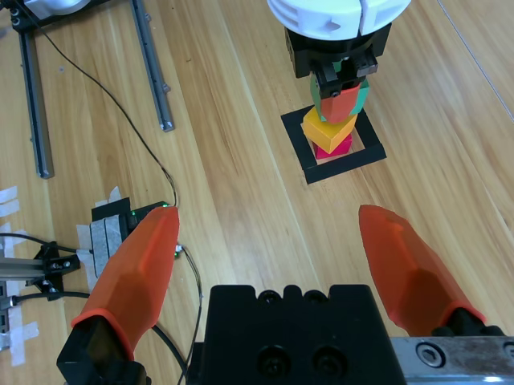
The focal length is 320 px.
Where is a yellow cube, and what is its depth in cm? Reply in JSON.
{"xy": [325, 134], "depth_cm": 31.9}
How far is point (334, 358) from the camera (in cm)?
6.7
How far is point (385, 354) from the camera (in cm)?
6.6
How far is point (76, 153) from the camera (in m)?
0.450
